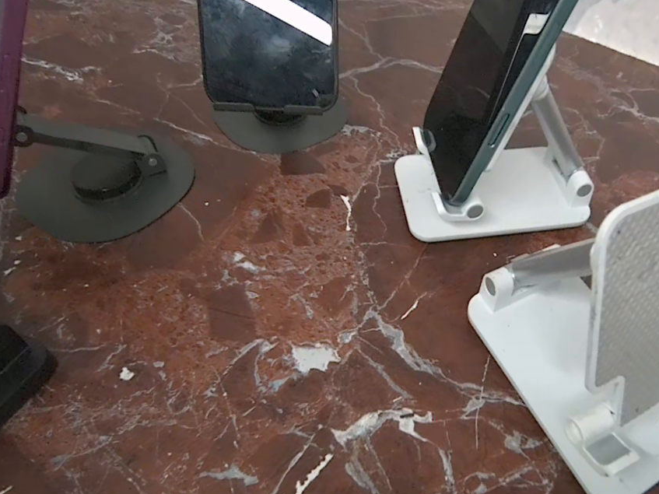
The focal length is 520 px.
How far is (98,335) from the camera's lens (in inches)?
10.45

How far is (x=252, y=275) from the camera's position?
0.282 meters

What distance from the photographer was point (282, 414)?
0.231 metres

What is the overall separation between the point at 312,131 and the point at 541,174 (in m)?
0.149

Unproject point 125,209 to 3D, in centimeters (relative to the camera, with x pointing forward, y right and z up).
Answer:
(31.4, -10.3, 1.7)

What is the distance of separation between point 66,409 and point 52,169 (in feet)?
0.475

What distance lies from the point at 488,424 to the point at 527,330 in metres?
0.047

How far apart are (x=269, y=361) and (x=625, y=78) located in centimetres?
34.9

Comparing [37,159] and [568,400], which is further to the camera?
[37,159]

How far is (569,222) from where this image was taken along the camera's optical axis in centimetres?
28.1

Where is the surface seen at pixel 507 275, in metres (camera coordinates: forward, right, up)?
(0.238, 0.085, -0.013)

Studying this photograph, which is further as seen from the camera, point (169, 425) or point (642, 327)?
point (169, 425)

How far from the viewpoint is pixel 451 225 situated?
0.935ft

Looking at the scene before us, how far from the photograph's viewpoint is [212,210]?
0.313m

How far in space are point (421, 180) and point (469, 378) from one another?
0.395ft

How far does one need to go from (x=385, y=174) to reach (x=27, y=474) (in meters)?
0.216

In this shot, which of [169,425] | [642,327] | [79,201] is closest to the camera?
[642,327]

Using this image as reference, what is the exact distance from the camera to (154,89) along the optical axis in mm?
389

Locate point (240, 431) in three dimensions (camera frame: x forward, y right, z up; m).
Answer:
(0.228, -0.034, -0.072)

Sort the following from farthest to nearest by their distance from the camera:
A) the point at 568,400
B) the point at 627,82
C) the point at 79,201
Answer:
the point at 627,82
the point at 79,201
the point at 568,400

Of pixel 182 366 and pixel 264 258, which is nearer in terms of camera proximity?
pixel 182 366

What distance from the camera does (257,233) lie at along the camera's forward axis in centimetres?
30.0

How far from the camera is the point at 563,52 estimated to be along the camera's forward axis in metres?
0.418
